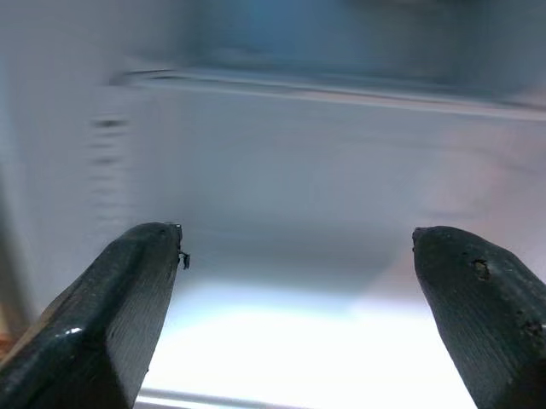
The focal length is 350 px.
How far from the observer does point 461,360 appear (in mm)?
77

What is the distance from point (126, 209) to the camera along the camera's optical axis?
0.967ft

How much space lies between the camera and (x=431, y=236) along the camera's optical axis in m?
0.090

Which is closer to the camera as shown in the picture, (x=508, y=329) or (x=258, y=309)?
(x=508, y=329)

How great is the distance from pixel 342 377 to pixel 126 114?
266mm

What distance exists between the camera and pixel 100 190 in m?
0.274

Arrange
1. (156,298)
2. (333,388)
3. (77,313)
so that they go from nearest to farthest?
(77,313) → (156,298) → (333,388)

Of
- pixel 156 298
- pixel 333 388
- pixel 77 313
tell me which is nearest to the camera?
pixel 77 313

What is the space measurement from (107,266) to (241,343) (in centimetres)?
23.7

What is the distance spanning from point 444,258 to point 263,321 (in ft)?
0.767

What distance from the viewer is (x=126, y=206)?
11.57 inches

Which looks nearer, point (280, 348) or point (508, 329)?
point (508, 329)

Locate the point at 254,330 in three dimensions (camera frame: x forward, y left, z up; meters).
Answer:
(0.288, 0.015, -0.106)

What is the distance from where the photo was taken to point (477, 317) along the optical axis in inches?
2.78

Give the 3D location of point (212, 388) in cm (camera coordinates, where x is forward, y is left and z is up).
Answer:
(26.3, 4.6, -14.2)

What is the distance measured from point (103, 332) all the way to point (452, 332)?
2.94 inches

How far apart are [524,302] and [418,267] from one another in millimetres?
38

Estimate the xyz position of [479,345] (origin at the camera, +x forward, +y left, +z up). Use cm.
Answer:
(7.0, -4.2, -2.9)

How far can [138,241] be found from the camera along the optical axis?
0.250ft

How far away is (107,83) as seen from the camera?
0.254 metres

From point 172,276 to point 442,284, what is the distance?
7.1 centimetres

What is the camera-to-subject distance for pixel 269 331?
288 millimetres

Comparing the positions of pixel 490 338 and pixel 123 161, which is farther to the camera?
pixel 123 161
